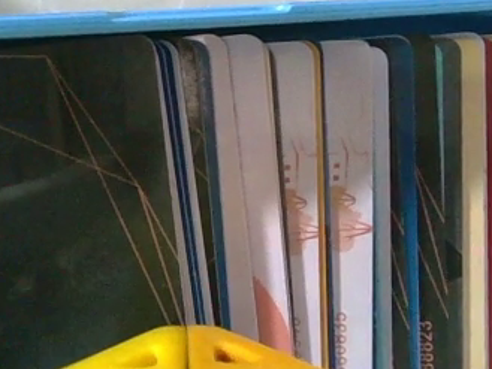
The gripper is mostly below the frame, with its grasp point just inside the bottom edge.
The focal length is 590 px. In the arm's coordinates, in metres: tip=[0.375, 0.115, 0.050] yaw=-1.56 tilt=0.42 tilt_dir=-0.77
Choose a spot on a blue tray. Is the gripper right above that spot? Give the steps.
Blue tray: at (157, 27)
Spot straight below the gripper: (168, 330)
Error right in the picture ~ -0.004 m
Error up in the picture ~ 0.052 m
Picture right, in the arm's axes = (cos(yaw), sin(yaw)) = (cos(-1.56), sin(-1.56)) = (0.011, -1.000)
Picture up, in the arm's axes = (-sin(yaw), cos(yaw)) = (1.000, 0.011)
Move = error right * picture right + error up * picture up = -0.004 * (0.011, -1.000) + 0.052 * (1.000, 0.011) = (0.052, 0.005) m
New position = tip + move = (0.375, 0.115) + (0.052, 0.005) = (0.427, 0.120) m
Distance to move = sqrt(0.052**2 + 0.005**2) = 0.052 m
Lined up (within 0.02 m)? 0.052 >= 0.02, so no
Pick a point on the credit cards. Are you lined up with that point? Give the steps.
Credit cards: at (305, 230)
Spot straight below the gripper: (168, 330)
Error right in the picture ~ 0.025 m
Error up in the picture ~ 0.017 m
Picture right, in the arm's axes = (cos(yaw), sin(yaw)) = (cos(-1.56), sin(-1.56)) = (0.011, -1.000)
Picture up, in the arm's axes = (-sin(yaw), cos(yaw)) = (1.000, 0.011)
Move = error right * picture right + error up * picture up = 0.025 * (0.011, -1.000) + 0.017 * (1.000, 0.011) = (0.017, -0.025) m
New position = tip + move = (0.375, 0.115) + (0.017, -0.025) = (0.392, 0.090) m
Distance to move = sqrt(0.017**2 + (-0.025)**2) = 0.030 m
Lined up (within 0.02 m)? 0.030 >= 0.02, so no
